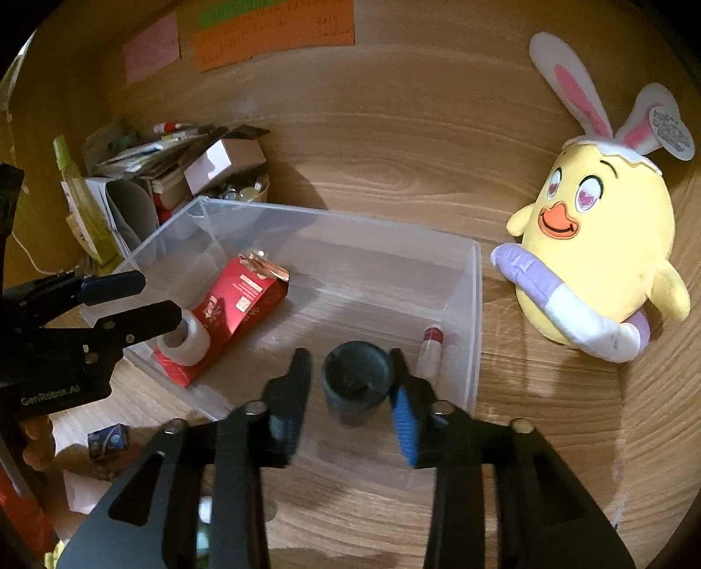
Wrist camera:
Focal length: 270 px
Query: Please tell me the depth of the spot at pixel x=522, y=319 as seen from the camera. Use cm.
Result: about 21.3 centimeters
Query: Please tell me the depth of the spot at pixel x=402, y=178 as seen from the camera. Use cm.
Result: about 27.6 centimeters
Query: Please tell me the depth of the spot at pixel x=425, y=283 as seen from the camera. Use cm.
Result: about 21.3 centimeters
